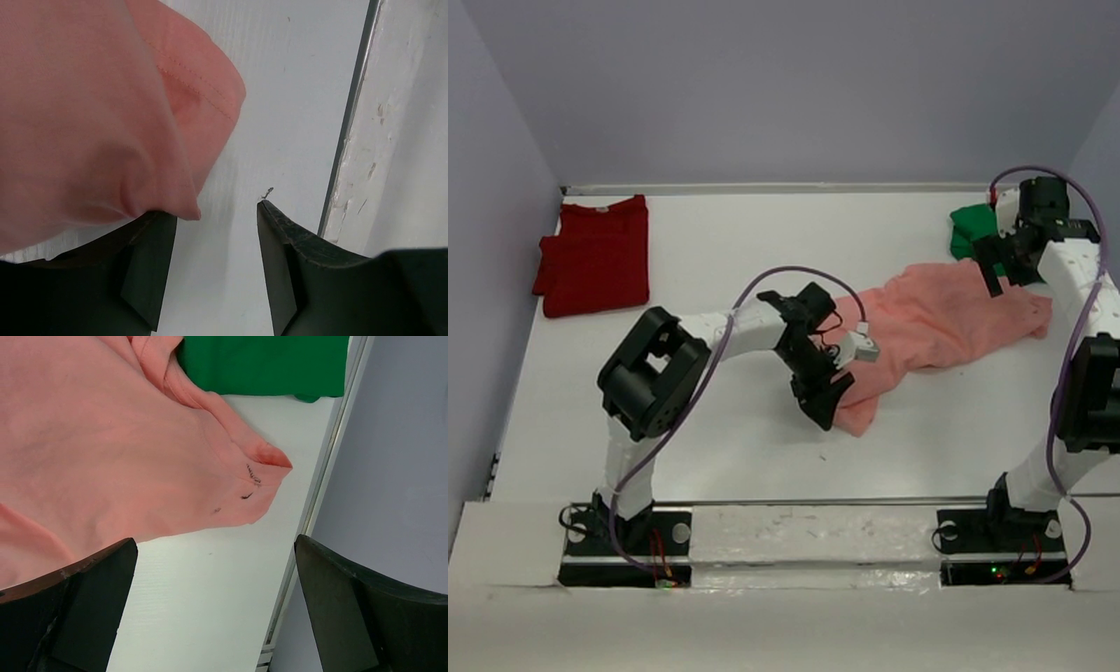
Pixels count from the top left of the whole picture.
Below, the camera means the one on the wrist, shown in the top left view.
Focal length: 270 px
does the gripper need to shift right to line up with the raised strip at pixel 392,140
yes
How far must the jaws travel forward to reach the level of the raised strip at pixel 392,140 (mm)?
Something like 111 millimeters.
